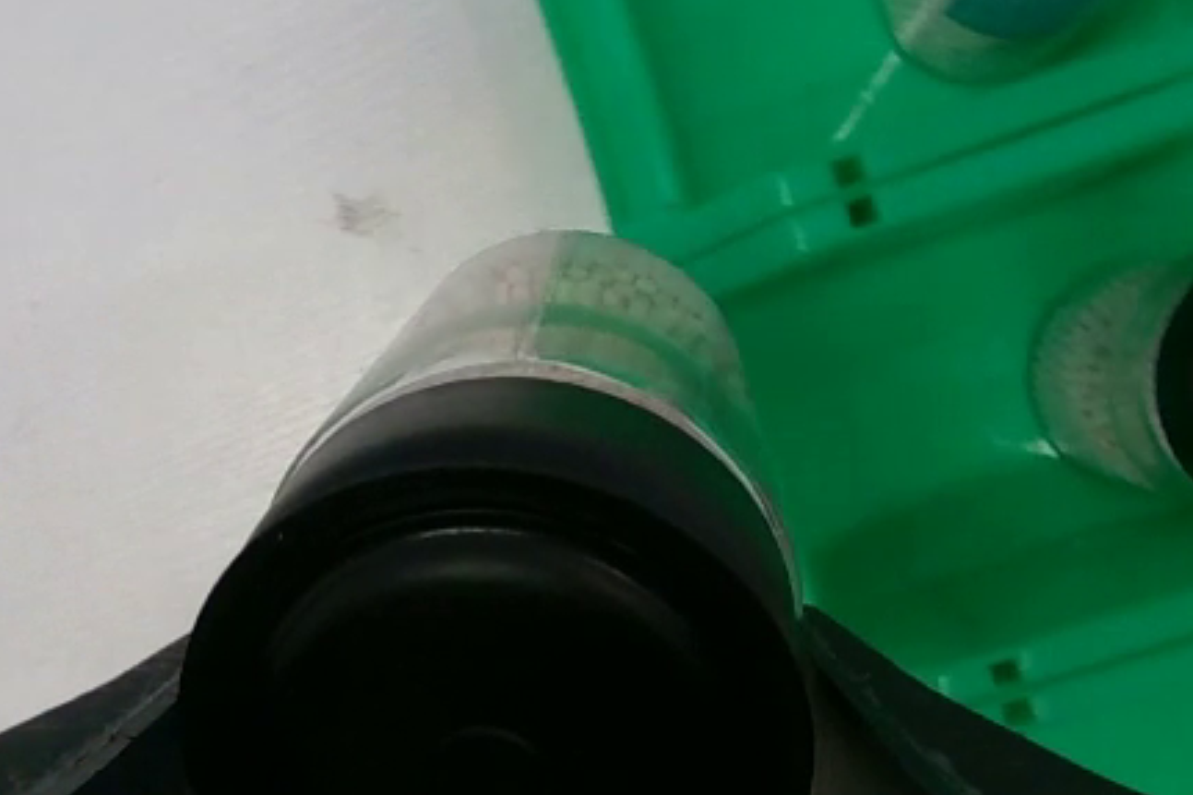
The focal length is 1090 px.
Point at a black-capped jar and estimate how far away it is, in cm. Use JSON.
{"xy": [530, 511], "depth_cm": 9.5}
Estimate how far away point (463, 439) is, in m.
0.098
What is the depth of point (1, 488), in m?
0.354
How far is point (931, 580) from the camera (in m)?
0.320
